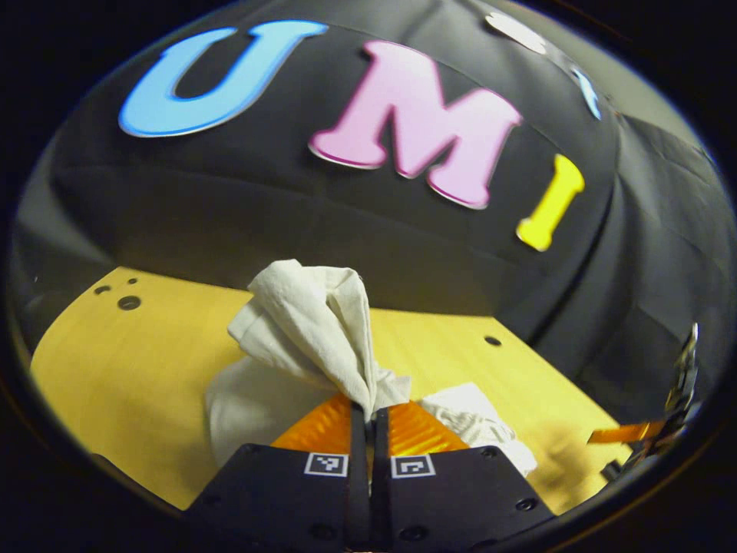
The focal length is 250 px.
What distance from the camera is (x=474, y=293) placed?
59.7 cm

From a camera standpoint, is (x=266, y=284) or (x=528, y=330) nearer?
(x=266, y=284)

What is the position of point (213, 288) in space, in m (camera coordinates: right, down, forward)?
(-0.322, 0.027, 0.439)

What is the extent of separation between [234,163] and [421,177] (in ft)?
0.954

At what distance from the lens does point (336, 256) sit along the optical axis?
1.404ft

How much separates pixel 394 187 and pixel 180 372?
44.5cm

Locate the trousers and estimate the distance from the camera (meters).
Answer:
(305, 322), 0.124 meters

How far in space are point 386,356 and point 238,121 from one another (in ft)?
1.584

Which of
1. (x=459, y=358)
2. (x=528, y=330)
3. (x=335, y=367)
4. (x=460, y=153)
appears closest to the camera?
(x=335, y=367)

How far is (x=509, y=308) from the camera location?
0.696 meters

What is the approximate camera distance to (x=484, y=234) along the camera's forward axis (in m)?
0.475

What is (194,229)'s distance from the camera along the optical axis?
12.70 inches

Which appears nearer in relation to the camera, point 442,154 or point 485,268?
point 442,154

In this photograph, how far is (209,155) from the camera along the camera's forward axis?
0.837 feet

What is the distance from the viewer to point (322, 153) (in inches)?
12.20

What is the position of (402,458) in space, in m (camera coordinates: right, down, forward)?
(0.011, 0.070, 0.061)

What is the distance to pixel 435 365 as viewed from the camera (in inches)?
16.53

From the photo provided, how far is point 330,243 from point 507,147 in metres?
0.393

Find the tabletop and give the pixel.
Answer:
(129, 302)
